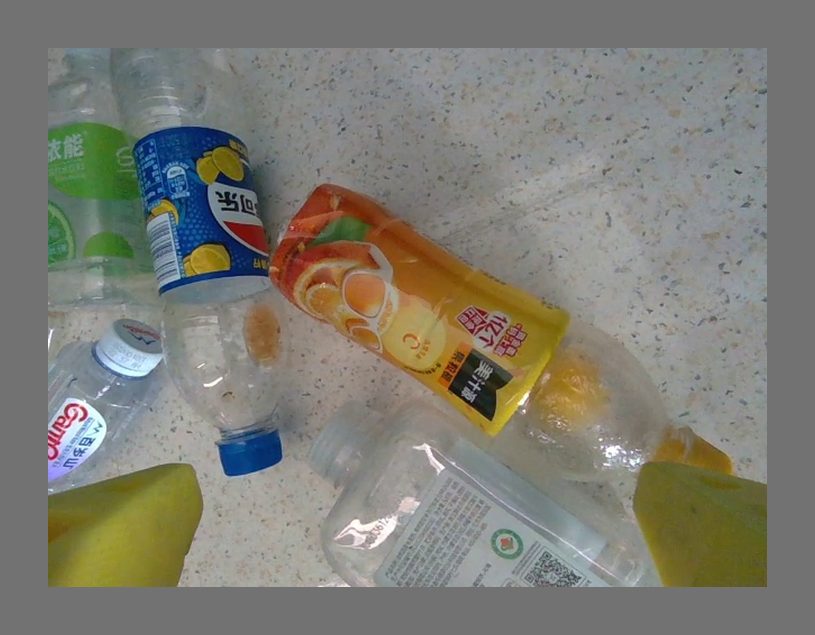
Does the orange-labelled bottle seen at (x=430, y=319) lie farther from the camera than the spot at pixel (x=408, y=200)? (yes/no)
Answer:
No.
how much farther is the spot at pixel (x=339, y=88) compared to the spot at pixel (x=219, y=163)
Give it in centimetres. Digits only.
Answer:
3.4
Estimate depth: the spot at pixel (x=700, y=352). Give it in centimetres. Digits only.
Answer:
20.2
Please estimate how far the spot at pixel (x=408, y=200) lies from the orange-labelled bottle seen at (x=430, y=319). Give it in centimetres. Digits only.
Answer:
9.2
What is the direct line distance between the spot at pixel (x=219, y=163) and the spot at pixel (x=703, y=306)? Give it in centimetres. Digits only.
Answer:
24.2
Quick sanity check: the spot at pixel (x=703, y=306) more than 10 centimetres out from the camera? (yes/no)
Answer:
Yes.
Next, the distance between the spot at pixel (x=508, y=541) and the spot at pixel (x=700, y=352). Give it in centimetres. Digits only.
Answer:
12.4
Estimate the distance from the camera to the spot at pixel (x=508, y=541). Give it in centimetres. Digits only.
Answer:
17.3
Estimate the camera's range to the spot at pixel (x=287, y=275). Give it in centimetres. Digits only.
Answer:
19.3
